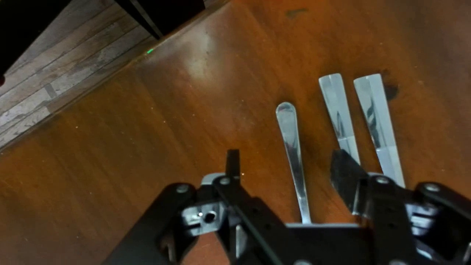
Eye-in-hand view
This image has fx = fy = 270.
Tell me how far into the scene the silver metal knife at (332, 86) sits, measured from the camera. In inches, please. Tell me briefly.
I'd estimate 7.5 inches.

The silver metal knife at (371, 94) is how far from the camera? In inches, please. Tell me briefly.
7.4 inches, roughly.

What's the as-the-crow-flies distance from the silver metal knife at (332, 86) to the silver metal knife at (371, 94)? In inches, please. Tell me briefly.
roughly 1.1 inches

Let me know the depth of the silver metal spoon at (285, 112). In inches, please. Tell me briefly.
It's about 7.5 inches away.

